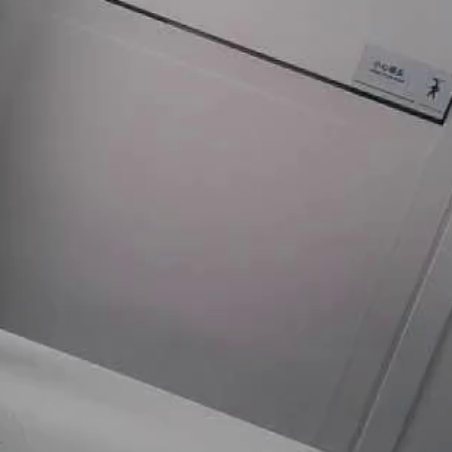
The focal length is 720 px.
<question>Estimate the actual length of the small printed sign. I need it in inches. Tell me briefly.</question>
<answer>Looks like 5.2 inches.</answer>
<question>need width of the small printed sign
I need it in inches. Tell me briefly.</question>
<answer>Close to 2.4 inches.</answer>
<question>Guess how far the small printed sign is from the lens. I need it in inches. Tell me briefly.</question>
<answer>That's 39.4 inches.</answer>
